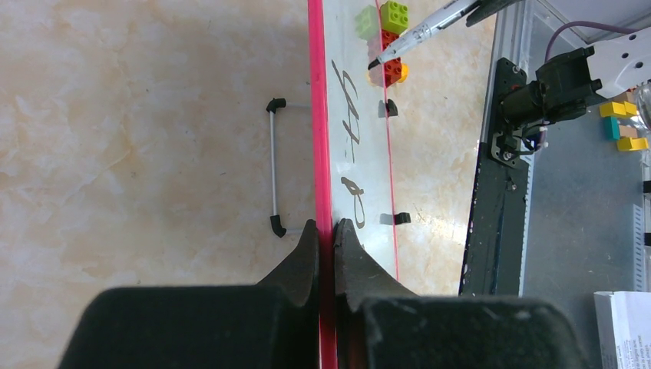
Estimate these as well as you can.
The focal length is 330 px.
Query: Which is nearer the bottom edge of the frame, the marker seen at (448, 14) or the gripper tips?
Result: The gripper tips
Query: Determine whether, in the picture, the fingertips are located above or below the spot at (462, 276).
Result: Above
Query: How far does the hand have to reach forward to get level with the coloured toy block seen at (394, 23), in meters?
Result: 0.359 m
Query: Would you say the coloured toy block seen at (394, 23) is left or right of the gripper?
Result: Right
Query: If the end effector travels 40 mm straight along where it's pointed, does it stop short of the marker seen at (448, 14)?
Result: Yes
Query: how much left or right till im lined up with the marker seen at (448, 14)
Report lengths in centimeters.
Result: Right: 5.8 cm
